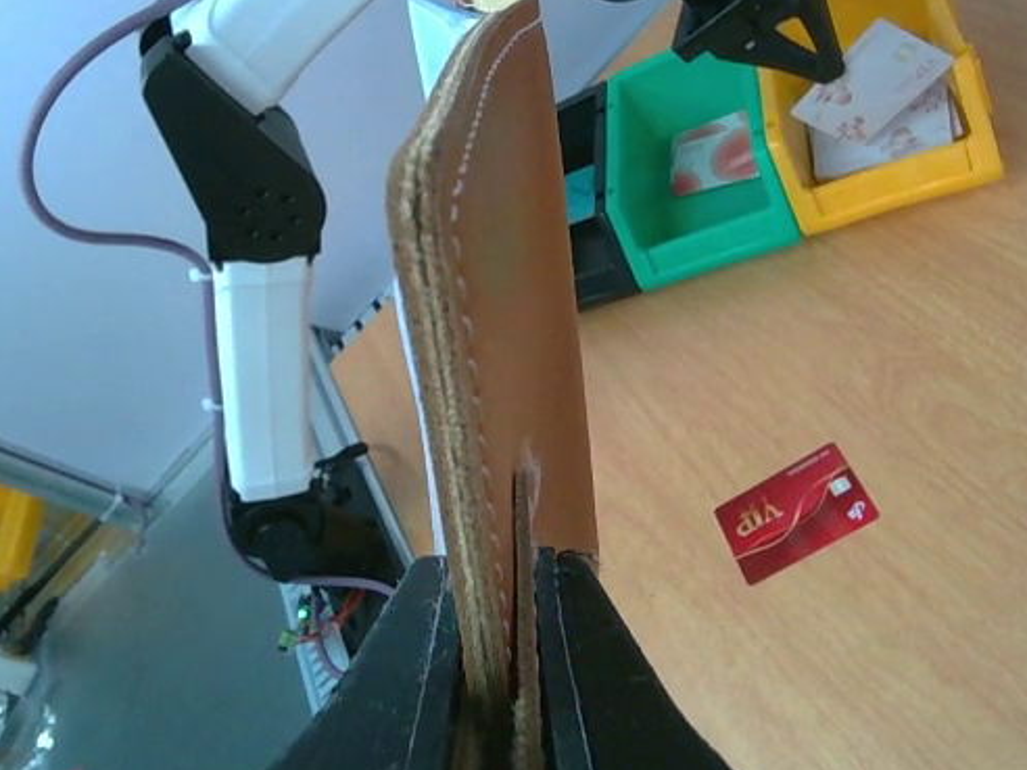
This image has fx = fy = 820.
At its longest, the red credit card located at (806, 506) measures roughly 8.4cm.
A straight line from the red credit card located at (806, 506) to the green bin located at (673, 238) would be 20.2cm long.
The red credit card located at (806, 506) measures 5.1cm across.
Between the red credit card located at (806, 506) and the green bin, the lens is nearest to the red credit card.
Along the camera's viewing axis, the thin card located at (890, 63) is 51.4cm out.
